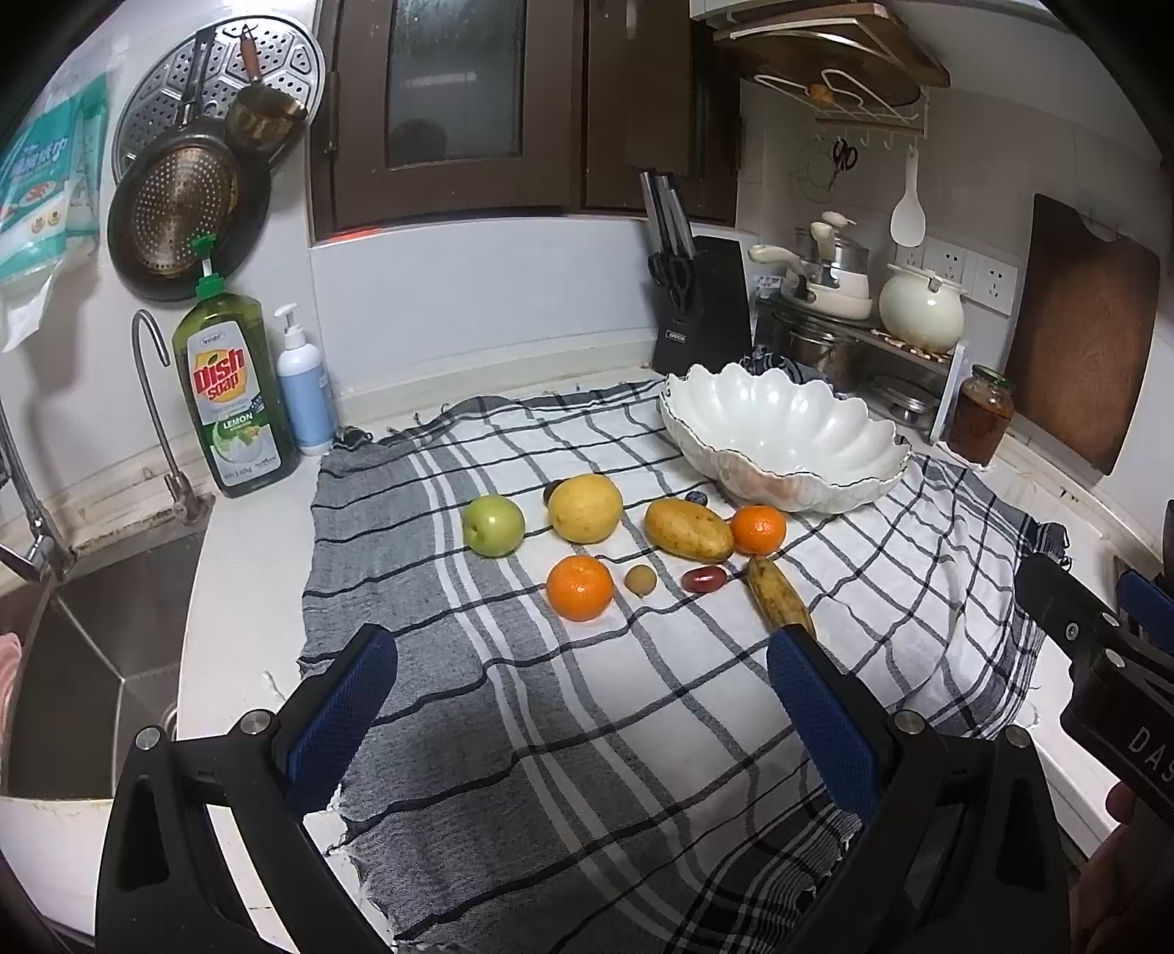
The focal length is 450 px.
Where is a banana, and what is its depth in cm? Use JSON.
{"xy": [778, 591], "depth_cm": 29.3}
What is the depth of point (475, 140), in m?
0.47
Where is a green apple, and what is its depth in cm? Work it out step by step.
Position in the image: (494, 525)
Edge pixels: (490, 494), (496, 558)
Span in pixels = √((496 - 490)² + (558 - 494)²) = 64 px
True span ≈ 4.9 cm
Distance = focal length · true span / span in pixels = 450 · 4.9 / 64 = 34.5 cm
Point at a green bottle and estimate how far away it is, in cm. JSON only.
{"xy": [235, 397], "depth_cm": 36.6}
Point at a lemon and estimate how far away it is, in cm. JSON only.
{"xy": [585, 507], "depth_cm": 34.6}
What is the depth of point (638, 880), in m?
0.16
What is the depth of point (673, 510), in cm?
35.3
